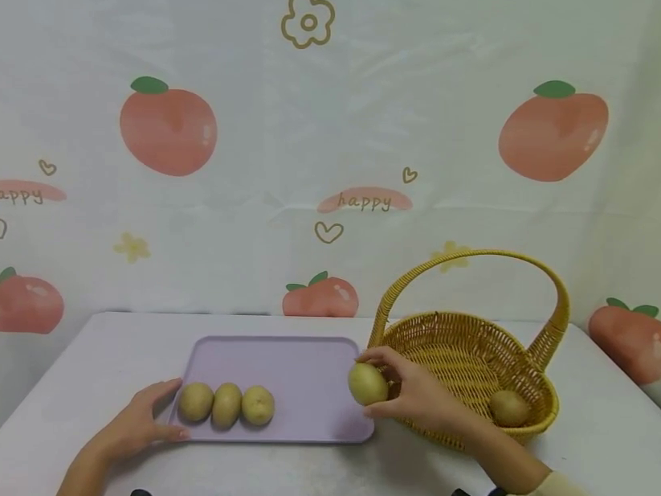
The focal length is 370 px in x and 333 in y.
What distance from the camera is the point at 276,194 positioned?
62.7 centimetres

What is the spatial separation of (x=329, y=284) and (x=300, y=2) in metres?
0.518

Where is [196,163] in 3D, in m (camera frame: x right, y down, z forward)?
(-0.221, -0.155, 0.594)

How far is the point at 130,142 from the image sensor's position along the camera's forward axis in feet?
1.871

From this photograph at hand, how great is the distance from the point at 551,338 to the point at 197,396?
1.705ft

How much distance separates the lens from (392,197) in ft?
2.170

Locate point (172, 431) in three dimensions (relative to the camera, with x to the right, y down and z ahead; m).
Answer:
(-0.213, 0.273, 0.493)

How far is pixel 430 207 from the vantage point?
68.1 centimetres

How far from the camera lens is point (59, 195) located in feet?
2.000

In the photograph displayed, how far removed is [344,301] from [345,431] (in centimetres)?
28.1

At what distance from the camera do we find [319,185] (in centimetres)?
62.9

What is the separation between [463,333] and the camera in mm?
715

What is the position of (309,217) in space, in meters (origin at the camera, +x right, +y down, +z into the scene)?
(-0.038, -0.059, 0.656)

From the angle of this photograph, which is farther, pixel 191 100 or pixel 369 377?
pixel 191 100

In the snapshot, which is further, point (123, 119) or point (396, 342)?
point (396, 342)

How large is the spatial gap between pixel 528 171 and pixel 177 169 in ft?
1.893

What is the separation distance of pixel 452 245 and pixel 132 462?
0.639 m

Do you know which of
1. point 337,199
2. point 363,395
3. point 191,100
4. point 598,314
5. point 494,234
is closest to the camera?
point 363,395

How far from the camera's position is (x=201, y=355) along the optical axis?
2.120 ft

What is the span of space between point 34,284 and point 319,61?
2.297ft

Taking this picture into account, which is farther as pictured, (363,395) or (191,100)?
(191,100)

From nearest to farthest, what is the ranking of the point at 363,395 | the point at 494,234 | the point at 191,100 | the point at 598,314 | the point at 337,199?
the point at 363,395, the point at 191,100, the point at 337,199, the point at 494,234, the point at 598,314

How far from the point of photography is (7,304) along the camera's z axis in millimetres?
689
